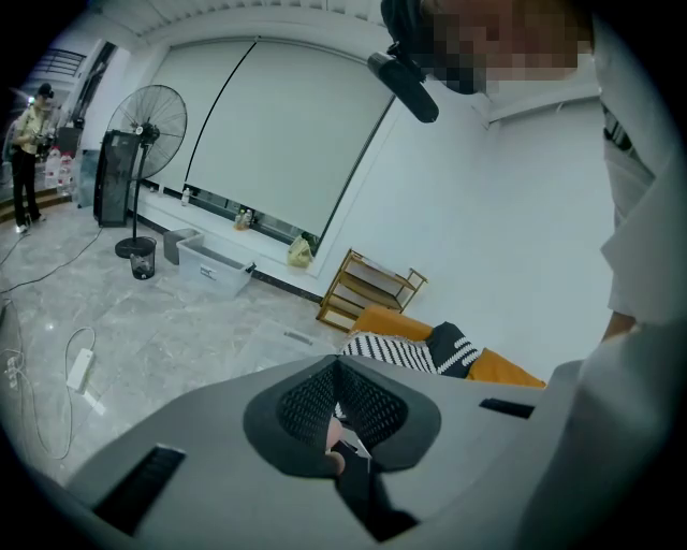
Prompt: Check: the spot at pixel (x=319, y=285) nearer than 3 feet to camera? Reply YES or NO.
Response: NO.

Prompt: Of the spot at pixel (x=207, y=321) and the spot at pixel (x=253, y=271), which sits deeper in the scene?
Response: The spot at pixel (x=253, y=271).

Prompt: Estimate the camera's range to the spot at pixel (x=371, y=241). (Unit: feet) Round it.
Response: 5 feet.

